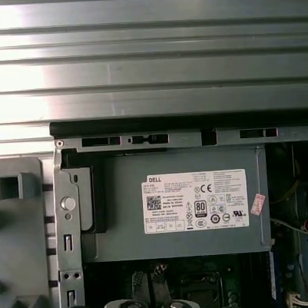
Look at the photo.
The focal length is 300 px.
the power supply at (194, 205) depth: 22.3 centimetres
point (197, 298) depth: 35.0 centimetres
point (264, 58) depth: 40.3 centimetres
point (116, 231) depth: 21.6 centimetres
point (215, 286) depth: 35.6 centimetres
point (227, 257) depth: 36.3 centimetres
